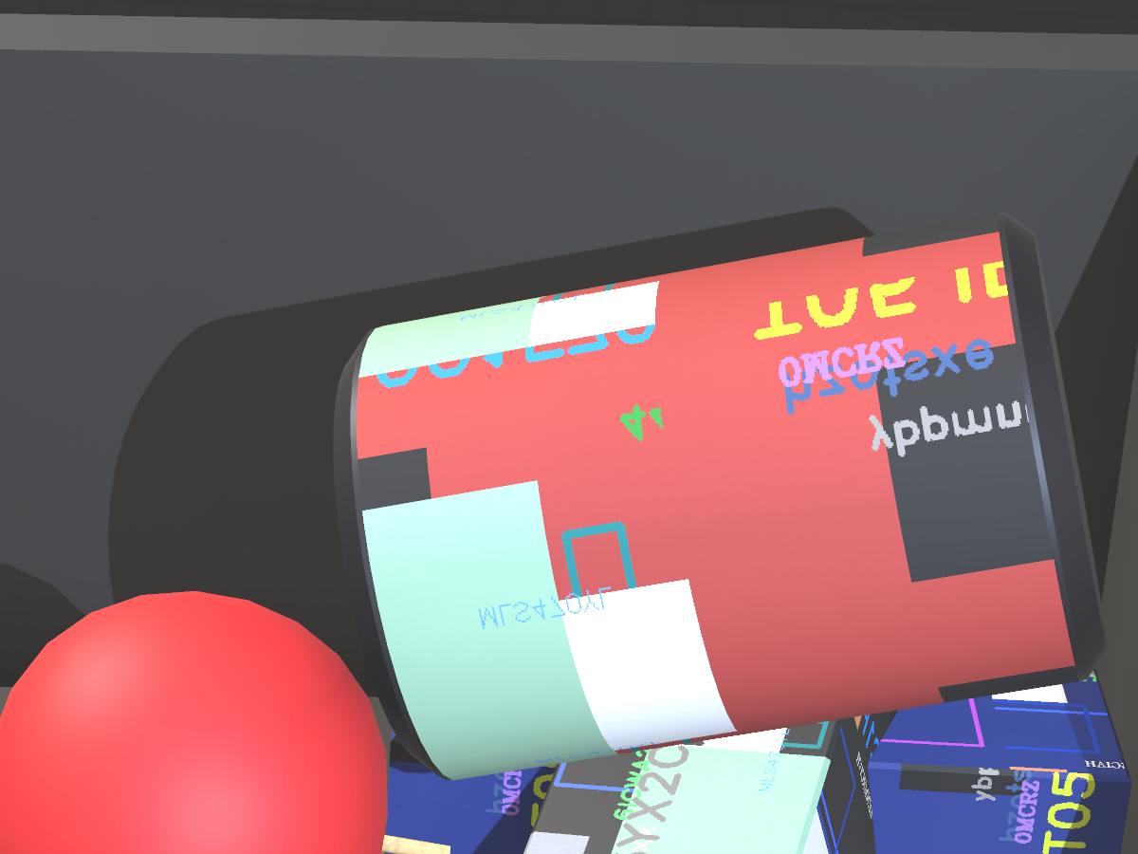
The photo places pixel (x=746, y=334) at a depth of 47.3 cm.
The distance between the camera and the can at (x=717, y=502) comes out to 46.5 cm.
Measured from the camera, pixel (x=218, y=587) sits behind pixel (x=922, y=699) by 18.0 cm.
Pixel (x=345, y=15) sits 257.4 cm from the camera.
Out of pixel (x=654, y=677) and pixel (x=321, y=295), the one further from the camera is pixel (x=321, y=295).
From the lens, pixel (x=84, y=826) is about 43.9 cm away.
